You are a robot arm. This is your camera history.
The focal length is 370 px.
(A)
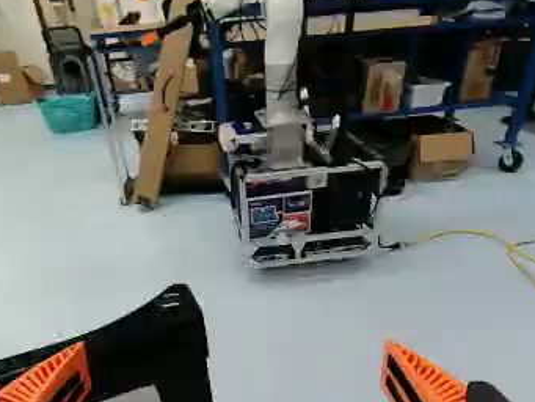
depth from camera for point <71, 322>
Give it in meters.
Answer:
about 1.3 m
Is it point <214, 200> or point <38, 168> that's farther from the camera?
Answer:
point <38, 168>
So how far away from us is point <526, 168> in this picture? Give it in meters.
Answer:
about 2.6 m
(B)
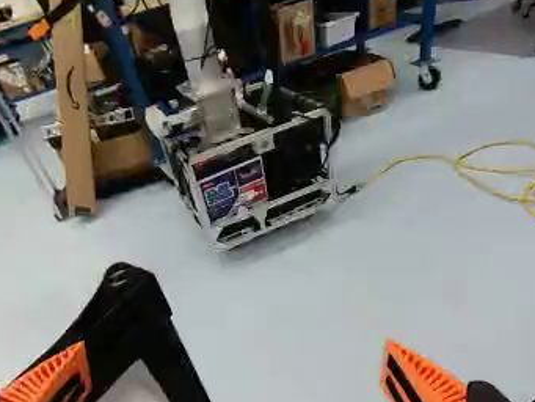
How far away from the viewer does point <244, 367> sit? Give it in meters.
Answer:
about 1.1 m
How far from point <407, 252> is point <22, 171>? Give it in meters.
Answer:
about 2.8 m
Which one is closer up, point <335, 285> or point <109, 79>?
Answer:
point <335, 285>
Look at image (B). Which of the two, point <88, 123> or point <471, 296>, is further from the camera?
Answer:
point <88, 123>
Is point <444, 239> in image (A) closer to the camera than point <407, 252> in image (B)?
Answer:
nope
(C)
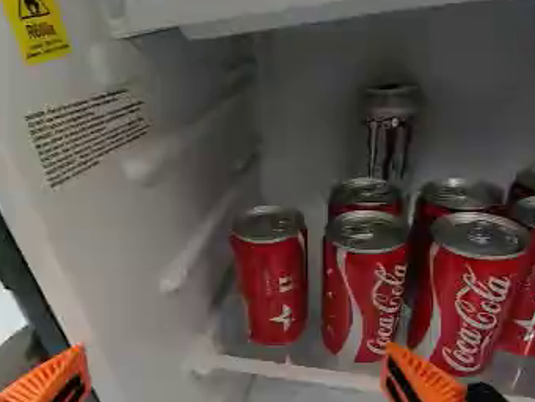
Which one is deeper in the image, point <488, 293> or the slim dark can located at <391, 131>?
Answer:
the slim dark can located at <391, 131>
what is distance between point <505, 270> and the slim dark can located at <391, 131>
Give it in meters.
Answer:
about 0.2 m
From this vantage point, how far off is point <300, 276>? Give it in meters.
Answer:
about 0.3 m
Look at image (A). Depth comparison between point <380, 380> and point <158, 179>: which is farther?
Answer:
point <158, 179>
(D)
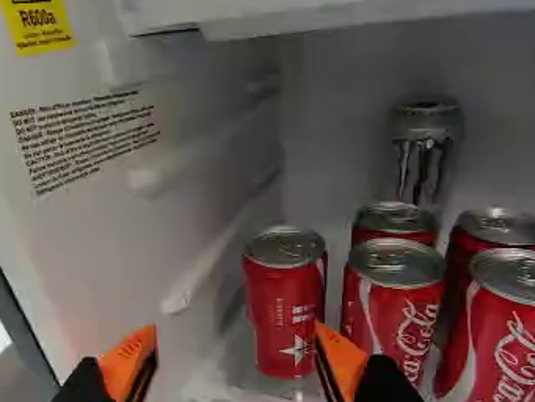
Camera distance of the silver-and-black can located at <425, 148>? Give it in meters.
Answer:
about 0.4 m
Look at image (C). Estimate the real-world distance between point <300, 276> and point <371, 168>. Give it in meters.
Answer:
about 0.2 m
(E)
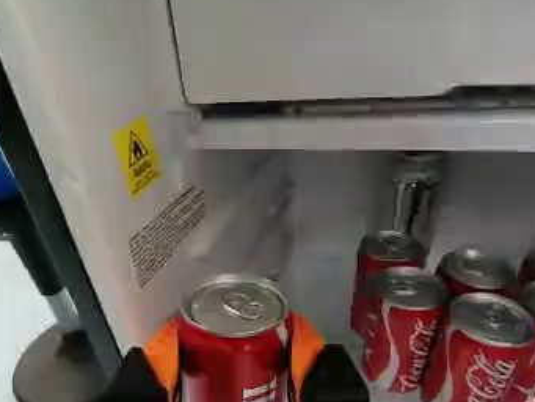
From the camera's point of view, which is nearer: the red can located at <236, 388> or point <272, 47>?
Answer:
the red can located at <236, 388>
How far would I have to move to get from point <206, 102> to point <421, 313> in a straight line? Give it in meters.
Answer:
about 0.2 m
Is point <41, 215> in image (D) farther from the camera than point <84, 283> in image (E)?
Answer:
nope
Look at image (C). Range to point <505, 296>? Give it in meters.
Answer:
about 0.2 m
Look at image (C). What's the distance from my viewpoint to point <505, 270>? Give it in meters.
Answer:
about 0.2 m
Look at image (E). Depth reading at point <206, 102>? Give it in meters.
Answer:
about 0.2 m
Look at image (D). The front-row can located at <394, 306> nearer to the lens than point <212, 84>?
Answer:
yep
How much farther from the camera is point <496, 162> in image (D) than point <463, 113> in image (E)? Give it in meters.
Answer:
0.2 m
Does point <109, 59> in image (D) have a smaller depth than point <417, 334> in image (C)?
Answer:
yep
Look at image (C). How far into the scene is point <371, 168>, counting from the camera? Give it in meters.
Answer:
about 0.4 m
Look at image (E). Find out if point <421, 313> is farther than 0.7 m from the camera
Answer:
nope
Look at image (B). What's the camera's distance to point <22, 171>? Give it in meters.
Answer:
about 2.8 m
